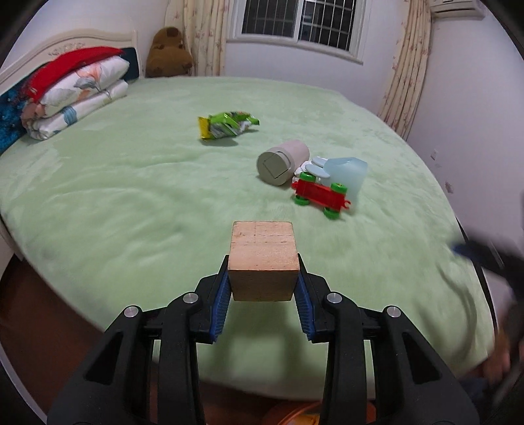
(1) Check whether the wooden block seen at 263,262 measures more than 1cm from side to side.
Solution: Yes.
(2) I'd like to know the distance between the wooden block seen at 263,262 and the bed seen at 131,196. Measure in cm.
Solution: 21.3cm or so.
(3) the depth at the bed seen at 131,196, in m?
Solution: 0.216m.
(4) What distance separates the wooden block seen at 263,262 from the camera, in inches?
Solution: Its depth is about 3.7in.
